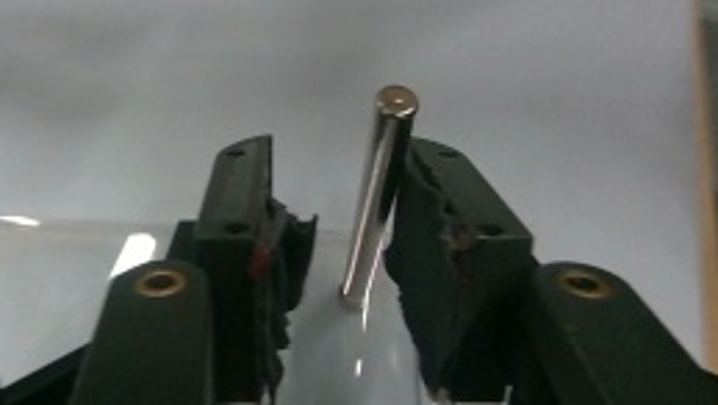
Comparing the slim silver metal pin at [375, 192] and the point at [320, 262], the smaller distance from the camera belongs to the slim silver metal pin at [375, 192].
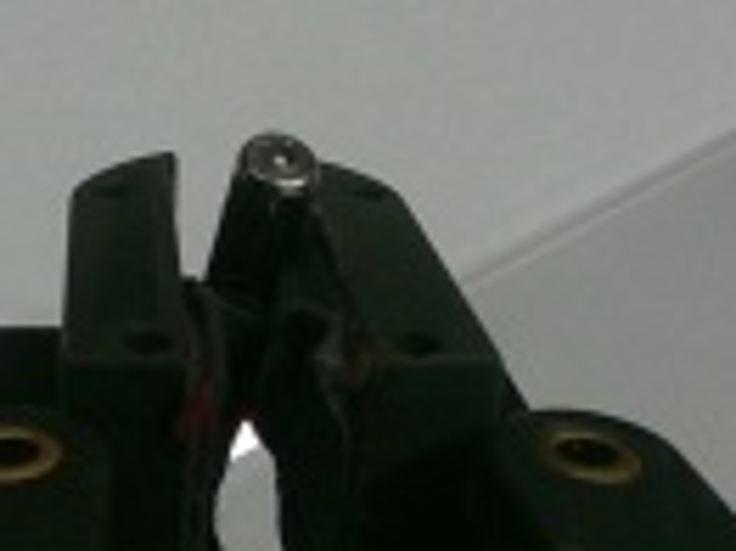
Comparing the point at [339, 345] and the point at [132, 19], the smaller distance from the camera belongs to the point at [339, 345].
